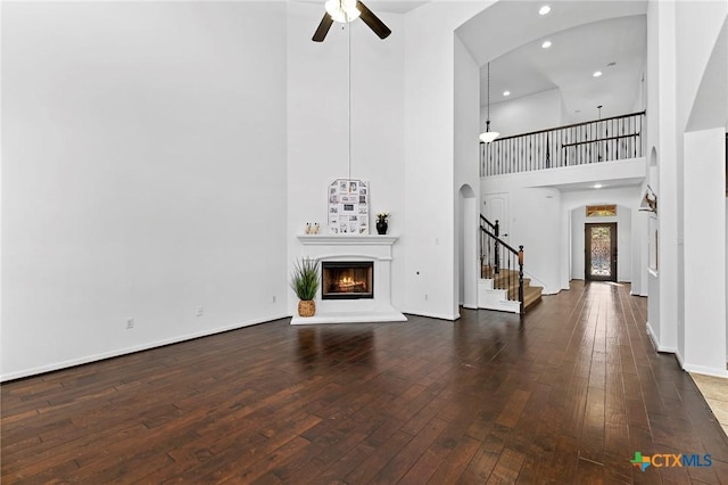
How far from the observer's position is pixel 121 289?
392 centimetres

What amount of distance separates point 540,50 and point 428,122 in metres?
4.06

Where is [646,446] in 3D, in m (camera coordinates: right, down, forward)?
(1.83, 1.32, 2.13)

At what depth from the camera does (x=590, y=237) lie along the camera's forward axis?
1268 cm

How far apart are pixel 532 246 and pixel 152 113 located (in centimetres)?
870

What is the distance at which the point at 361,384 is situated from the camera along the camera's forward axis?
10.1 feet

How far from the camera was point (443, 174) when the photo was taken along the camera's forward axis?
5781 mm

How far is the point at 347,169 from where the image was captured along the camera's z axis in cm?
609

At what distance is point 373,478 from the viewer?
1.84m

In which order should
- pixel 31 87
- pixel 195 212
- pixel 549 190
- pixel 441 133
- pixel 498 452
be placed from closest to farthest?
pixel 498 452
pixel 31 87
pixel 195 212
pixel 441 133
pixel 549 190

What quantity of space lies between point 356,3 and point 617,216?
12.8 meters

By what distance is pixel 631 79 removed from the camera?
29.1ft

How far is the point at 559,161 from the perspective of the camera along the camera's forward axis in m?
8.71

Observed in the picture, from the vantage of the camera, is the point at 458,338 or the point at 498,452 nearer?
the point at 498,452

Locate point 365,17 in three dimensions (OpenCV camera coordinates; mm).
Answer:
(20, -2678, 3910)

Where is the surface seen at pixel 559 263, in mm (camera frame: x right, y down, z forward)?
(5282, 570, 8883)

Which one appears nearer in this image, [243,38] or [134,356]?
[134,356]

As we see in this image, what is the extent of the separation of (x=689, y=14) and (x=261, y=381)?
16.7ft

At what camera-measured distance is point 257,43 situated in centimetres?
542

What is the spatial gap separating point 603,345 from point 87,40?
7.20m

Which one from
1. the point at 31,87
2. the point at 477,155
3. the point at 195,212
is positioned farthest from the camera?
the point at 477,155

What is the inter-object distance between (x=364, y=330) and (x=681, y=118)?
178 inches
